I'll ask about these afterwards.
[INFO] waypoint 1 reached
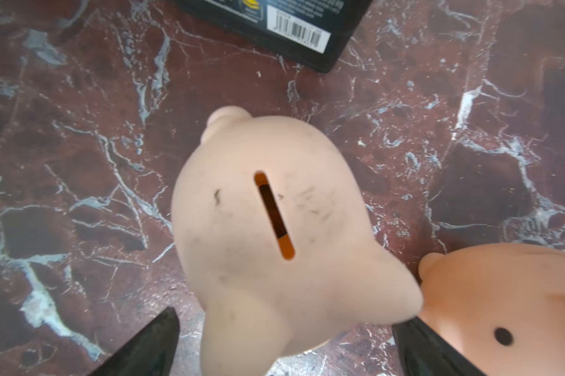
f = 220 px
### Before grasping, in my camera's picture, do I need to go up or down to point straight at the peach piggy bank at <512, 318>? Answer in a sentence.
To point right at the peach piggy bank at <512, 318>, the image-frame shift for the gripper is down.

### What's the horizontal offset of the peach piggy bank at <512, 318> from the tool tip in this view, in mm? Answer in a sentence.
Laterally, the peach piggy bank at <512, 318> lies away from the gripper tips by 114 millimetres to the right.

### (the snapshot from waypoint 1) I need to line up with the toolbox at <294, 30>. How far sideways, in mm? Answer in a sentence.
Compared with the fingertips, the toolbox at <294, 30> sits off to the side by 7 millimetres to the right.

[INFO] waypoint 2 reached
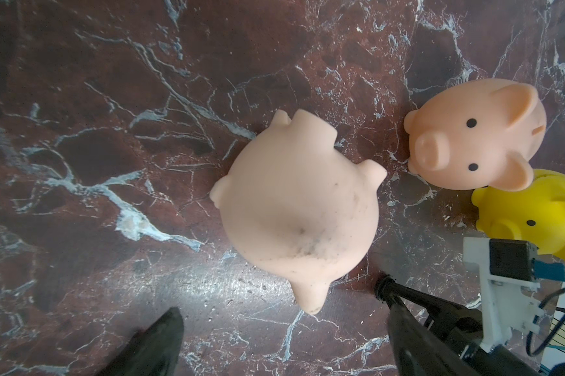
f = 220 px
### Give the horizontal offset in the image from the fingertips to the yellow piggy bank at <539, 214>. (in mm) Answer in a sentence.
To be in line with the yellow piggy bank at <539, 214>, the fingertips should slide 312 millimetres to the right.

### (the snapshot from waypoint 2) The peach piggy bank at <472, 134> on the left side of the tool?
no

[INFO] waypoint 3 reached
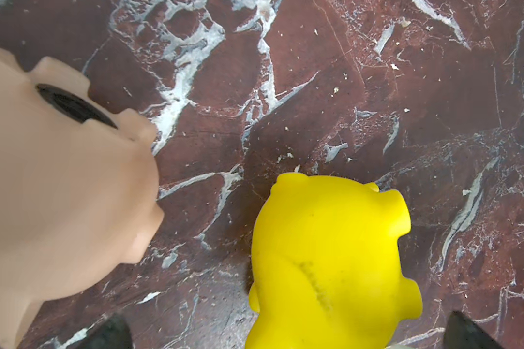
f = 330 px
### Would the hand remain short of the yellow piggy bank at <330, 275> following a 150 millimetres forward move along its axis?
no

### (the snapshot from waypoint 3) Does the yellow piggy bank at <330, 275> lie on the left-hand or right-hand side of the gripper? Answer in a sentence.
With respect to the fingers, the yellow piggy bank at <330, 275> is located on the right.

